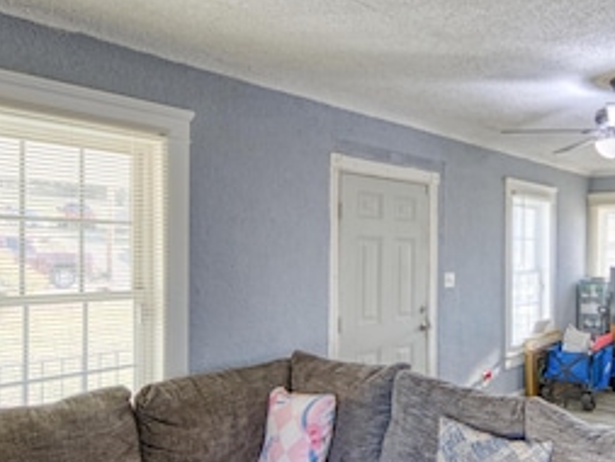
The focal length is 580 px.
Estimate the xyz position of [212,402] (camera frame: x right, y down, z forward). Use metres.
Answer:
(-0.37, 0.77, 2.76)

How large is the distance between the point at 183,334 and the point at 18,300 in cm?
67

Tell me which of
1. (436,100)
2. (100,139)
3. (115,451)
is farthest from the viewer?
(436,100)

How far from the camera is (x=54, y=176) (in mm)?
2834

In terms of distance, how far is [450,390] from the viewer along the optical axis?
2.29 metres

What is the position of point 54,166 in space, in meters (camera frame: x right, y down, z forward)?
(-0.98, -0.26, 2.84)

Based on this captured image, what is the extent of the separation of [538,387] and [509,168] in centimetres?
210

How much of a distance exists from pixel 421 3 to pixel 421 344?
8.76 ft

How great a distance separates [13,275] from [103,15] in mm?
1103

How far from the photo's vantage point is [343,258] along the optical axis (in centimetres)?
380

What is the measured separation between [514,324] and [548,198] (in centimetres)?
135

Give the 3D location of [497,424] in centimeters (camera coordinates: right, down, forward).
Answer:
(70, 71, 200)

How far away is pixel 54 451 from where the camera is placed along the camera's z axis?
7.81 feet

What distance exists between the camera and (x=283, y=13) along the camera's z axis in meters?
2.44

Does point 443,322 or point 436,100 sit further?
point 443,322

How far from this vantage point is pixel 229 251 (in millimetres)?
3281

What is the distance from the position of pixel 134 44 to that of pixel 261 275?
1.27 meters

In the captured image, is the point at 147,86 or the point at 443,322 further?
the point at 443,322

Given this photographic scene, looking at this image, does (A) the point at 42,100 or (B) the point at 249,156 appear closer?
(A) the point at 42,100

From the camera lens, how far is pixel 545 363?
16.9ft

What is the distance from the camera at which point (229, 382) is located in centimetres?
289

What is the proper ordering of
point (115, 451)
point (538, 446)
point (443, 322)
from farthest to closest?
point (443, 322) → point (115, 451) → point (538, 446)

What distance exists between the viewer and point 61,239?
286 cm
